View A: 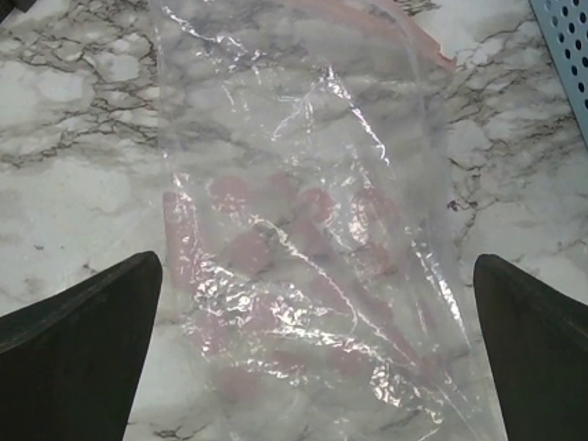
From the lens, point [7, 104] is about 15 inches away.
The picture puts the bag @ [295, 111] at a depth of 16 inches.
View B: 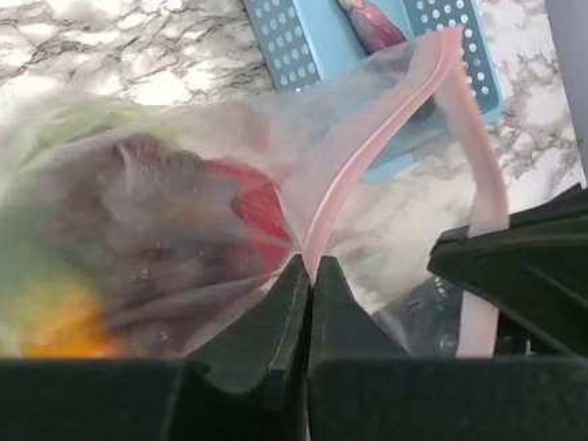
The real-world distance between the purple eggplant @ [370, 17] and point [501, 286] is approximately 14 inches.
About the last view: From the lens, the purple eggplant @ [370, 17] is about 20 inches away.
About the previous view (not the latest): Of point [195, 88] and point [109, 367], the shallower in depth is point [109, 367].
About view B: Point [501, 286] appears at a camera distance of 8 inches.
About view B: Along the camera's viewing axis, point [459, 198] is 24 inches out.
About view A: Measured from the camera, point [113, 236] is 15 inches away.
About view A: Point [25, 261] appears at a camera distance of 15 inches.
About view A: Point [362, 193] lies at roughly 16 inches from the camera.
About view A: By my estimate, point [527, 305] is 4 inches from the camera.
